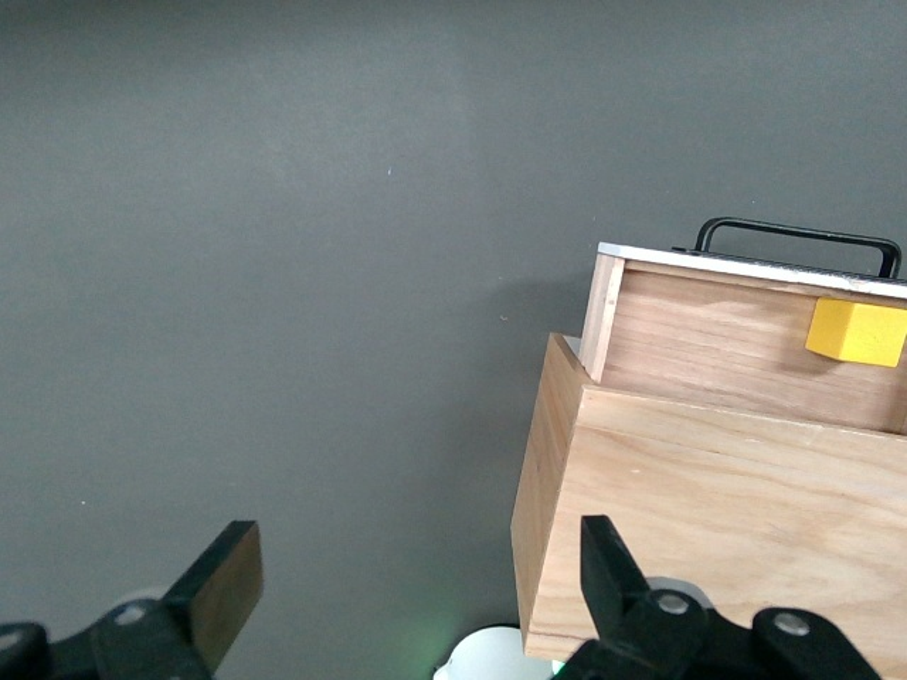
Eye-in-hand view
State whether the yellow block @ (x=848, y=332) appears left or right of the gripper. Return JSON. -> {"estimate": "right"}
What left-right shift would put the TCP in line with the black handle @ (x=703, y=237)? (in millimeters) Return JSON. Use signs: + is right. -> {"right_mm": 210}
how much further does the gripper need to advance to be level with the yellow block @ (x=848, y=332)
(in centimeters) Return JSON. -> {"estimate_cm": 28.2}
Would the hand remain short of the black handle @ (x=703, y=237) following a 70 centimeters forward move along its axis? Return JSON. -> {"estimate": false}
